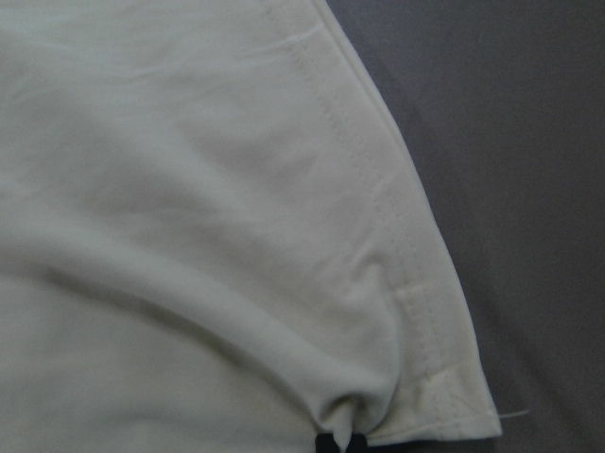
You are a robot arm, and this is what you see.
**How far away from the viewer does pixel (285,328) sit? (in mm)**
154

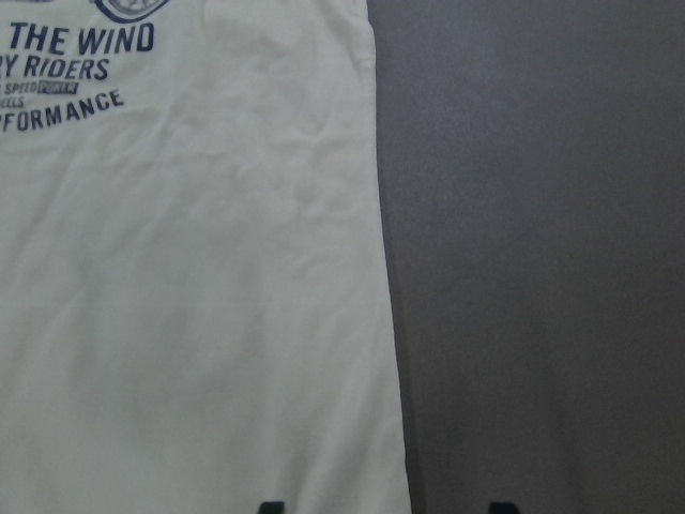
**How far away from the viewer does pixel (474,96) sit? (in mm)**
247

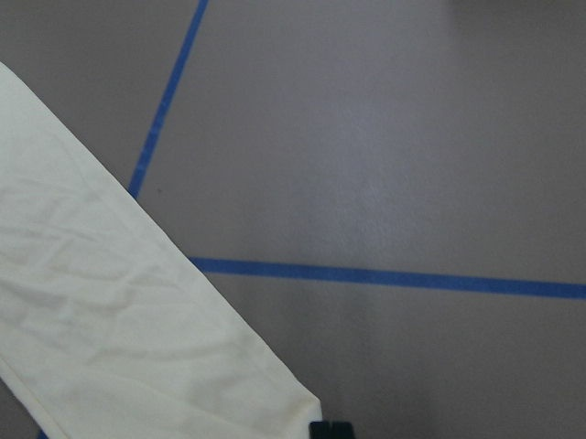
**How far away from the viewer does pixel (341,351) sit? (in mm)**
251

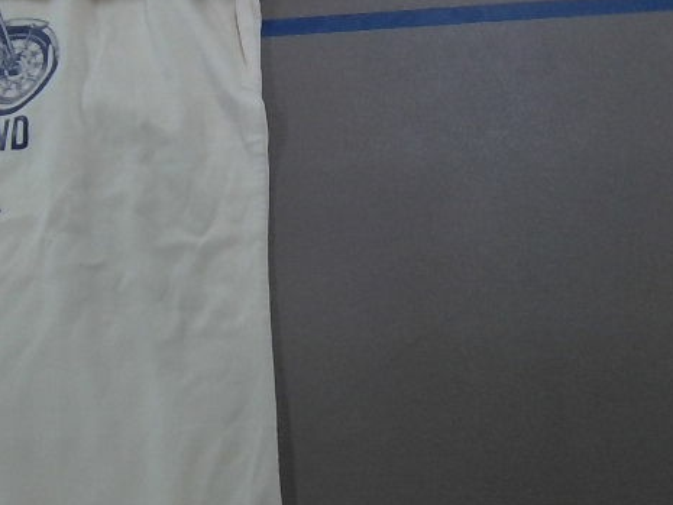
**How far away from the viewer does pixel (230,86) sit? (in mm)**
322

